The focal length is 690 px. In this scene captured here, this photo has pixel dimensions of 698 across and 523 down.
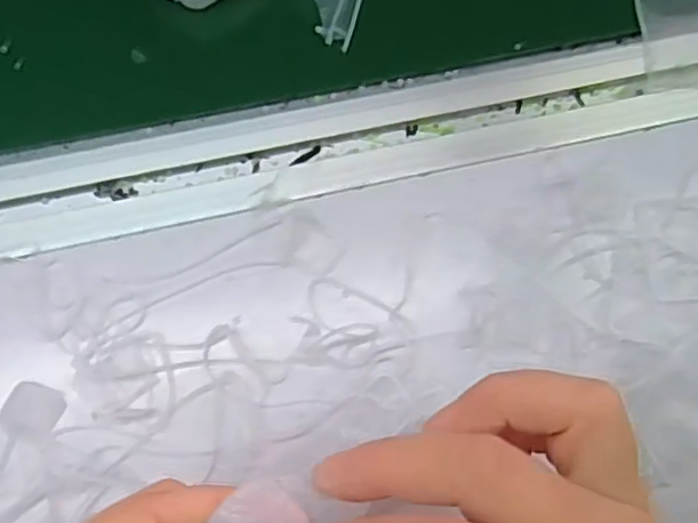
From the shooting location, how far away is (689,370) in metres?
0.26

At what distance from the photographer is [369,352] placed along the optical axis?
26.8 centimetres

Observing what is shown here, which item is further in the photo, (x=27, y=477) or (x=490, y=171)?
(x=490, y=171)

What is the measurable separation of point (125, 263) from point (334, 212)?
3.37 inches

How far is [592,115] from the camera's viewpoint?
0.30 meters

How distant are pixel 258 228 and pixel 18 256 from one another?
0.10m

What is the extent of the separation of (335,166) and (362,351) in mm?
79

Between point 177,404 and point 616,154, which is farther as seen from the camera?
point 616,154

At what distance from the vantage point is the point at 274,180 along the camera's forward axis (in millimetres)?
286

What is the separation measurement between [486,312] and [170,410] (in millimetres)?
130

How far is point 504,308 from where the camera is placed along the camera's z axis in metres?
0.28

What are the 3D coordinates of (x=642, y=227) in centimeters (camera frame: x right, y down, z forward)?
(12.3, -1.4, 28.4)

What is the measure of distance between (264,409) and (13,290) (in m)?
0.11

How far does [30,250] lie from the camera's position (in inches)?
11.07

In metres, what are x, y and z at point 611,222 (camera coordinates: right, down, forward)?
(0.110, -0.016, 0.283)

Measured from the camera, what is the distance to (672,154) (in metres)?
0.29

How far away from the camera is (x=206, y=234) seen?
28.2 cm

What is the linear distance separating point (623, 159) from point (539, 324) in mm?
82

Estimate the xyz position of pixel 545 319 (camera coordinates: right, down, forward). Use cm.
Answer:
(8.0, 2.4, 27.6)

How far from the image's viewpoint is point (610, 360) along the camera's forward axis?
0.27 metres

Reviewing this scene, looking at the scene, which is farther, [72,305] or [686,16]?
[686,16]
